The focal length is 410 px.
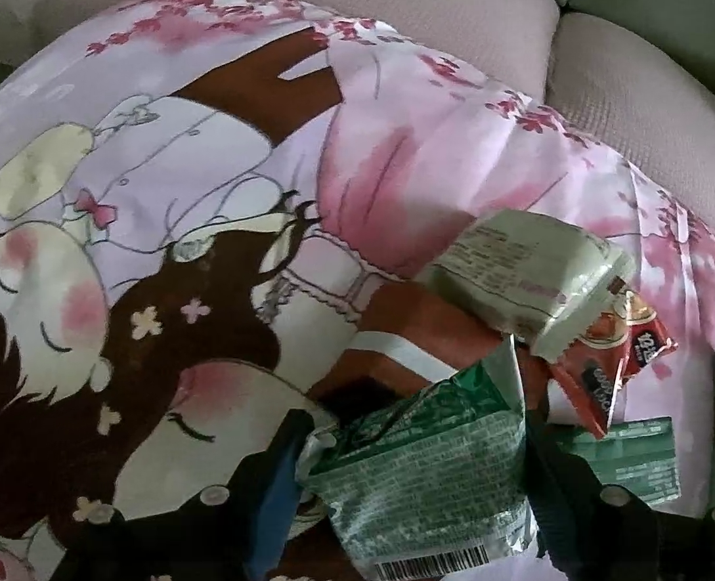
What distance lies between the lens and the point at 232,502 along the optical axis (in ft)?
0.244

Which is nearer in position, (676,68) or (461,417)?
(461,417)

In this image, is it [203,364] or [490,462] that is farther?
[203,364]

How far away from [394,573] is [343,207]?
0.147 meters

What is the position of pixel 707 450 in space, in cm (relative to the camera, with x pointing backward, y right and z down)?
(-15.8, 20.6, 9.4)

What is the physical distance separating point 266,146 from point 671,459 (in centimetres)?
24.2

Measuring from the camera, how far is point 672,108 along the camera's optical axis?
14.23 inches

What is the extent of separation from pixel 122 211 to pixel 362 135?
12.5 centimetres

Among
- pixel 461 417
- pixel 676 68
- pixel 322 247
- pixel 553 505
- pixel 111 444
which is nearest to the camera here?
pixel 553 505

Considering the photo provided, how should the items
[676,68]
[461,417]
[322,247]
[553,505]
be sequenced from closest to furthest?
[553,505]
[461,417]
[322,247]
[676,68]

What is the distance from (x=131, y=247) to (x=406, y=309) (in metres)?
0.117

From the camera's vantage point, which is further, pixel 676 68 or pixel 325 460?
pixel 676 68

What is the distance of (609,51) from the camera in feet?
1.405

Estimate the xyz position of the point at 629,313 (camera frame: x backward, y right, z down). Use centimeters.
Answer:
(-13.5, 10.9, 0.8)

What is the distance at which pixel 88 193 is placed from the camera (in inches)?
6.14

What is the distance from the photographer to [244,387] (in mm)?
142

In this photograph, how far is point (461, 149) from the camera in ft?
0.701

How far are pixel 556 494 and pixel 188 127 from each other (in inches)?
8.41

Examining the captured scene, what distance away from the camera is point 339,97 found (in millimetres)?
212

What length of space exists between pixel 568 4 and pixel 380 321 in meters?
0.864

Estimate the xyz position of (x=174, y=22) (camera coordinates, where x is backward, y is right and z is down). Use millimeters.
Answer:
(-233, -145, -202)

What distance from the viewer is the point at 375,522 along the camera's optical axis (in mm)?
95

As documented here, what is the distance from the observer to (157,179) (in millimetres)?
166
